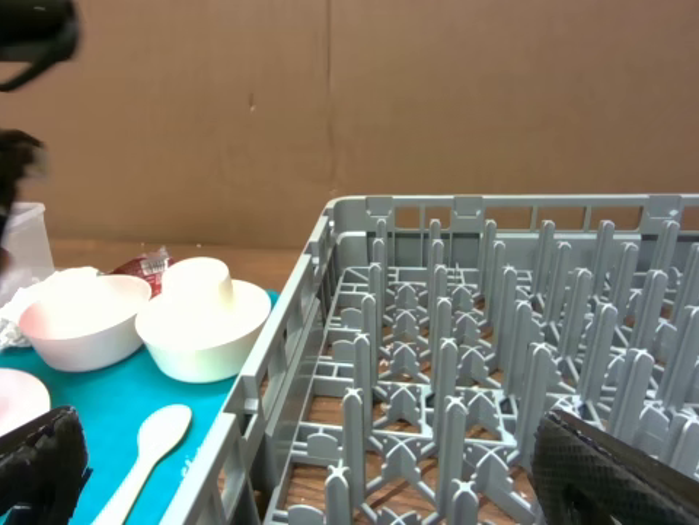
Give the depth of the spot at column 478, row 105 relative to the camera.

551 mm

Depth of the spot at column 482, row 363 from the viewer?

380 mm

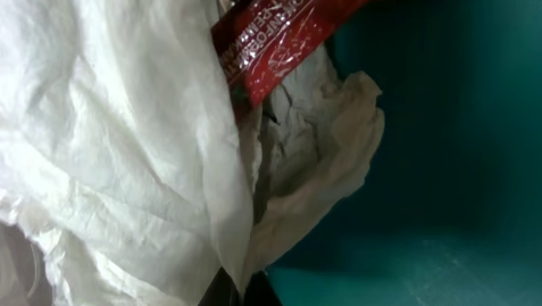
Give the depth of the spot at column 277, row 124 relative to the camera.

88 mm

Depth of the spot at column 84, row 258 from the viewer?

102 mm

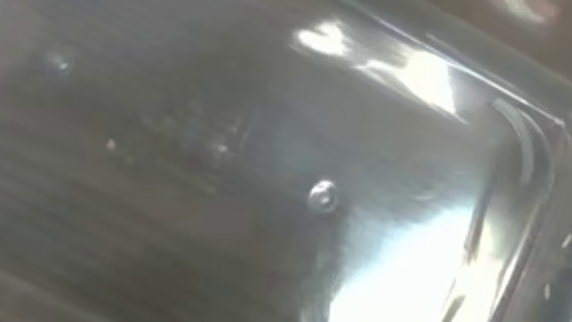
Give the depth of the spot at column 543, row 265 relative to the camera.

274 mm

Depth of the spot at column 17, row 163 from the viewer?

264 mm

